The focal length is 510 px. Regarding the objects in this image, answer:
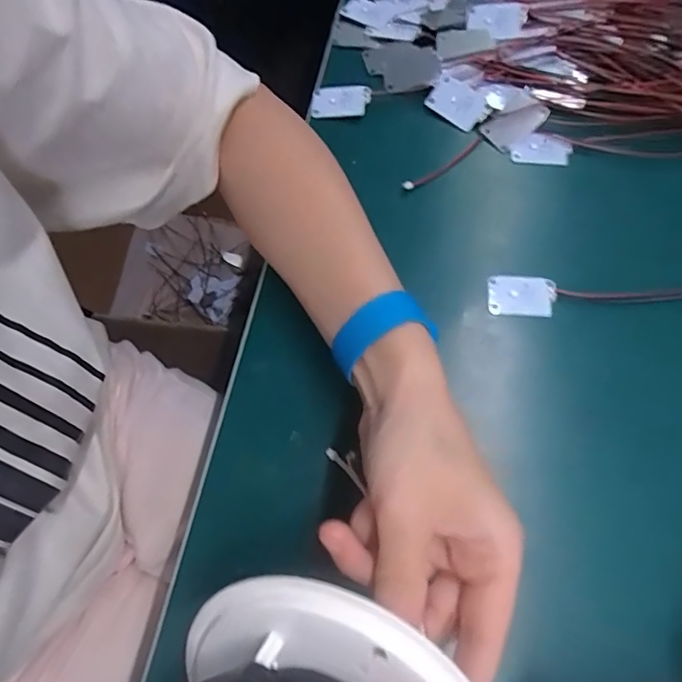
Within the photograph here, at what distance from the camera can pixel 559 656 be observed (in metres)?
0.256

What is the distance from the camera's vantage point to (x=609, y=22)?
13.86 inches

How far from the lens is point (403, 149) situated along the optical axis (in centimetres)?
34.1

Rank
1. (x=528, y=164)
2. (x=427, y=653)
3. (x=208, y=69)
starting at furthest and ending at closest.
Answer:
(x=528, y=164) → (x=208, y=69) → (x=427, y=653)

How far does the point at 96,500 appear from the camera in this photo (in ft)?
1.123

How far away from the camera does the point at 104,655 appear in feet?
1.243

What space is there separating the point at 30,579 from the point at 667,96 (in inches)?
20.10

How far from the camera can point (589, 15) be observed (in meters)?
0.353

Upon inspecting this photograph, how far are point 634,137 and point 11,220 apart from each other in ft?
1.229

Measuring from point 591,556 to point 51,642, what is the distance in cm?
35.5

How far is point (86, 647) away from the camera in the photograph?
14.62 inches

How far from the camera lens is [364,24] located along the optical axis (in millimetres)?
380

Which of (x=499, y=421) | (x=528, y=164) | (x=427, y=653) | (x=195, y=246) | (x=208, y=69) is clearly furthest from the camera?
(x=195, y=246)

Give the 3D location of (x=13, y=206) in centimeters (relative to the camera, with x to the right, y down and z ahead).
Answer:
(-16.1, -6.6, 25.1)

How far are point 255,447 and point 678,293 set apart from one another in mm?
261

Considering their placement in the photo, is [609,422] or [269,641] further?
[609,422]

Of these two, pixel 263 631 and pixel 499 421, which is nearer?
pixel 263 631

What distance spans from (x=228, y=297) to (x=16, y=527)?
81.5cm

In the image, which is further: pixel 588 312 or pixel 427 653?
pixel 588 312

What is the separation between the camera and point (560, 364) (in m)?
0.294

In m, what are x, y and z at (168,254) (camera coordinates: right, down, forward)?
(-0.360, -0.180, 1.064)

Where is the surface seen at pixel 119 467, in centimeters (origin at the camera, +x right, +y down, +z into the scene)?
(-16.2, 9.3, 37.3)

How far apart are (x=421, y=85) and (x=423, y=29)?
0.170 ft
